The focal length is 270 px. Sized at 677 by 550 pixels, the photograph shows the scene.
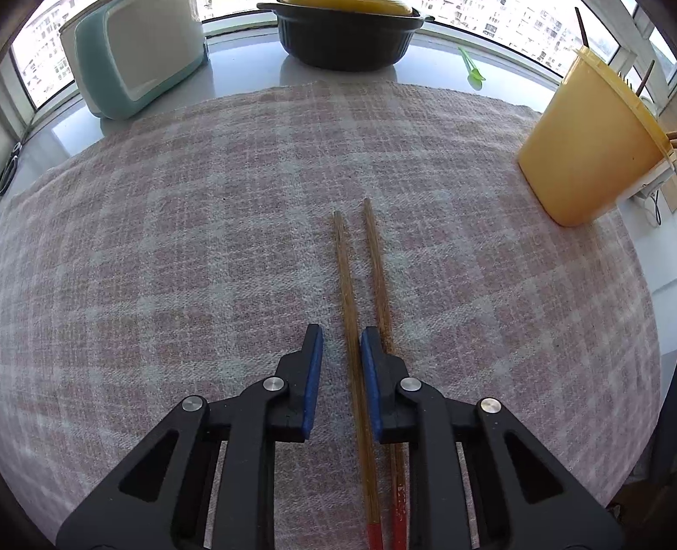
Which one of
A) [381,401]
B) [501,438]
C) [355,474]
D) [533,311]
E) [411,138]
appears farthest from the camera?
[411,138]

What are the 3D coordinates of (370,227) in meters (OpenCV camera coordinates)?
(0.018, -0.027, 0.149)

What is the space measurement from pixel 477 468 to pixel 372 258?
11.3 centimetres

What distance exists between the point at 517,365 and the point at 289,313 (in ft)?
0.46

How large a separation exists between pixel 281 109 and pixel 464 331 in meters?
0.21

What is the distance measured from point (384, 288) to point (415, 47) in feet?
1.27

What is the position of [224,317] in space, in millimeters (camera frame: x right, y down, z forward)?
(-58, 22, 125)

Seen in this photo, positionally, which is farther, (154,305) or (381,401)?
(154,305)

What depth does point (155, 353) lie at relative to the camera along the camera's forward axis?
0.372 feet

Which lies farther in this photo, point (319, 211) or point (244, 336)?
point (319, 211)

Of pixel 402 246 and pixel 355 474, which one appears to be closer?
pixel 355 474

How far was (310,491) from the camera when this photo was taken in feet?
0.33

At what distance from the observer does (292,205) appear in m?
0.15

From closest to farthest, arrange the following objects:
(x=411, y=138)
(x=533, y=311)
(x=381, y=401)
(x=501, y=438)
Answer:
(x=501, y=438) → (x=381, y=401) → (x=533, y=311) → (x=411, y=138)

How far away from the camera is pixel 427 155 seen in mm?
178

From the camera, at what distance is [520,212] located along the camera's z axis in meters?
0.17

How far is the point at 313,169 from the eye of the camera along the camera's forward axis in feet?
0.53

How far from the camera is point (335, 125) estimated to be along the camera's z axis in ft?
0.59

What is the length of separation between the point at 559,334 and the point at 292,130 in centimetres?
24.8

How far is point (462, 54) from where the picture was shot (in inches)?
12.01

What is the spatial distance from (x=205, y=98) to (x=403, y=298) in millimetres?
244

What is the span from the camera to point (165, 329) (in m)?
0.12

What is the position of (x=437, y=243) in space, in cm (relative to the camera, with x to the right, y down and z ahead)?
(6.0, -1.9, 15.2)
